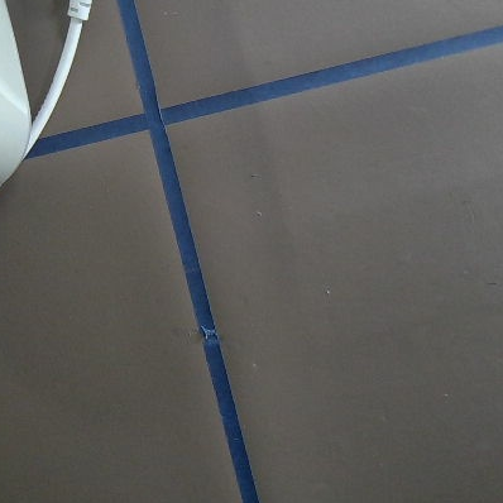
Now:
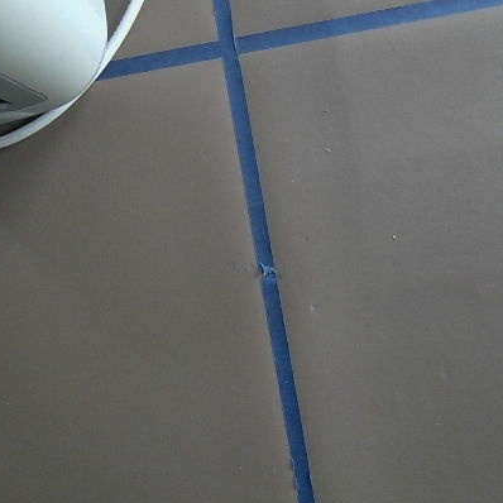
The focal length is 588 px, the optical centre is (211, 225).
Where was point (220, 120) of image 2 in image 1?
[152, 191]
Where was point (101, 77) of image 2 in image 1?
[30, 156]
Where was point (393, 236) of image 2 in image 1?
[327, 292]
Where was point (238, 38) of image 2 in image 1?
[163, 109]
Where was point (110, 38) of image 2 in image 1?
[35, 117]
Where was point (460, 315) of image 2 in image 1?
[395, 361]
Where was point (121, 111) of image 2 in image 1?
[53, 188]
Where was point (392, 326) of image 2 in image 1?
[332, 377]
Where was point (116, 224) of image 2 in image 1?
[56, 299]
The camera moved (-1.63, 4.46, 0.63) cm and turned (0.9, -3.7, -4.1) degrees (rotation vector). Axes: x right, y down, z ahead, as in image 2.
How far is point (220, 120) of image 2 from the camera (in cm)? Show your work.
Match in image 1: (152, 191)
Lens distortion: small
Corrected for the turn = (152, 191) rotated by (-0.9, 3.7, 4.1) degrees = (192, 198)
Parallax in y = 198 - 120 = 78 px
Pixels from centre = 198 - 225 = -27 px
Depth = (focal length * move down - pixels from centre * move ahead) / parallax = (588 * 4.46 - (-27) * 0.63) / 78 = (2622.48 - (-17.01)) / 78 = 2639.49 / 78 = 33.8 cm
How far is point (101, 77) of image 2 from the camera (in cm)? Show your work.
Match in image 1: (30, 156)
Lens distortion: small
Corrected for the turn = (30, 156) rotated by (-0.9, 3.7, 4.1) degrees = (76, 155)
Parallax in y = 155 - 77 = 78 px
Pixels from centre = 155 - 225 = -70 px
Depth = (focal length * move down - pixels from centre * move ahead) / parallax = (588 * 4.46 - (-70) * 0.63) / 78 = (2622.48 - (-44.1)) / 78 = 2666.58 / 78 = 34.2 cm
